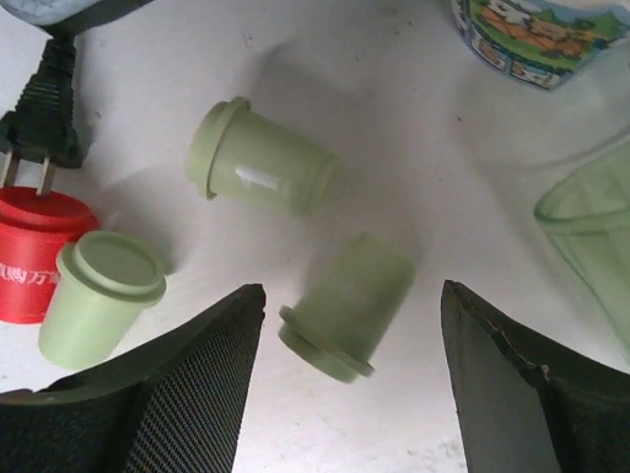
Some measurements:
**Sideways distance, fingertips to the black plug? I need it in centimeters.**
left 10.6 cm

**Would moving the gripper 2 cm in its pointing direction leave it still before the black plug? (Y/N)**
Y

